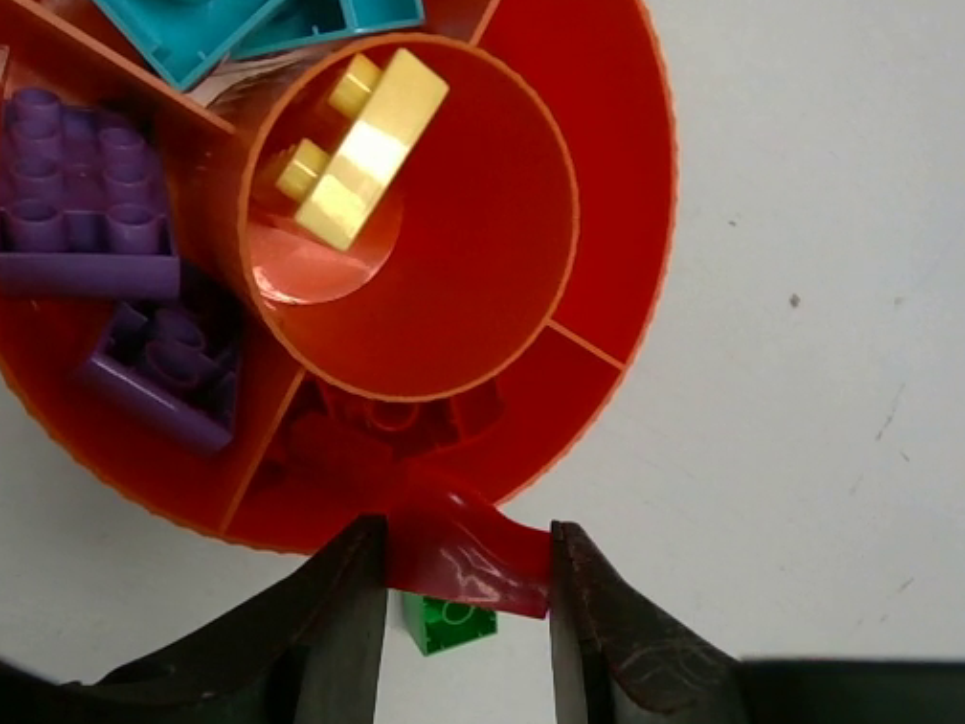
On screen, must the central cup move down or up to reach the red brick at 496,571?
Down.
which way from the gripper is the yellow brick at 360,144 in the image, left or right?
Left.
From the red brick at 496,571 to the yellow brick at 360,144: what is the 3D move in camera-relative left/right, up/down and forward/back? [centimetres]
Left by 2.1 cm; up by 7.0 cm; back by 2.3 cm.
